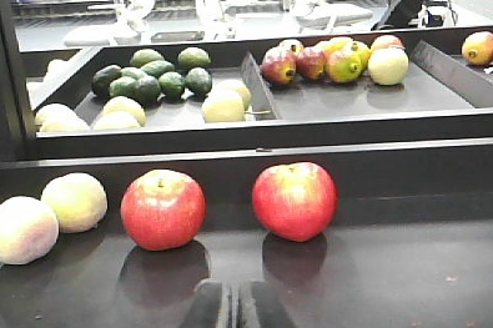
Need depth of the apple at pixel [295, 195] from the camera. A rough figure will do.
Roughly 0.69 metres from the viewpoint.
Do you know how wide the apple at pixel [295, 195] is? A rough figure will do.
About 0.10 metres.
